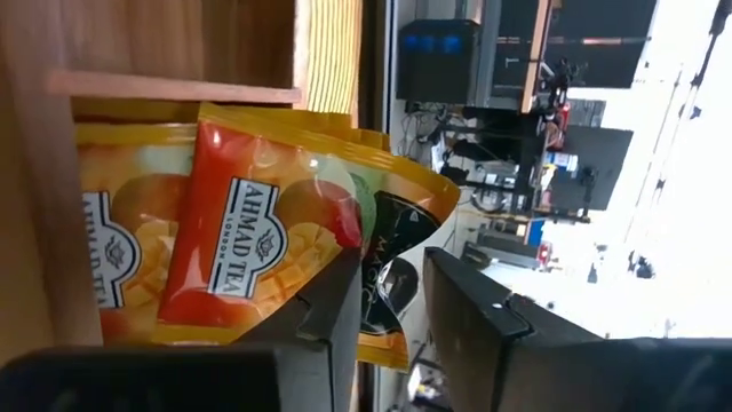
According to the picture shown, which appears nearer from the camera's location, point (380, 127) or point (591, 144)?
point (380, 127)

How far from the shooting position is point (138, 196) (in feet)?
0.294

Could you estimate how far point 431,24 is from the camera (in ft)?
7.138

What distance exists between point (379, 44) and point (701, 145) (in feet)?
14.192

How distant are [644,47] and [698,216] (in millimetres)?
1724

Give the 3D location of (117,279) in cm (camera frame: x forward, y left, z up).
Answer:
(9.1, 6.1, -1.9)

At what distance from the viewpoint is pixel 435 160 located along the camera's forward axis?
9.966 ft

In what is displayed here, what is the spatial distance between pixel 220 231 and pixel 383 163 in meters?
0.047

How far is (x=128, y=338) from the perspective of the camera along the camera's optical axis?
0.097 m

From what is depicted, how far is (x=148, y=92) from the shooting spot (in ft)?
0.243

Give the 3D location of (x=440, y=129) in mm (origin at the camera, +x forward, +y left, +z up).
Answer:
(3024, -625, 603)

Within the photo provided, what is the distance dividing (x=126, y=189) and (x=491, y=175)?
11.660 ft

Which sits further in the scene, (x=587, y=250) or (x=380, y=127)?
(x=587, y=250)

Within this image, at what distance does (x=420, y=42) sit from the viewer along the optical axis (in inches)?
87.50

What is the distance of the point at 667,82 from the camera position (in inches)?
125.92

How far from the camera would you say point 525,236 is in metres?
4.742

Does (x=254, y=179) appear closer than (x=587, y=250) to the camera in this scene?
Yes

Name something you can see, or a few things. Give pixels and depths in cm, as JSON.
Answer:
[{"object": "wooden divider", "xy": [172, 86], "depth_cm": 7.8}, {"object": "orange-red tea packet", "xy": [257, 246], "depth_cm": 9.9}]
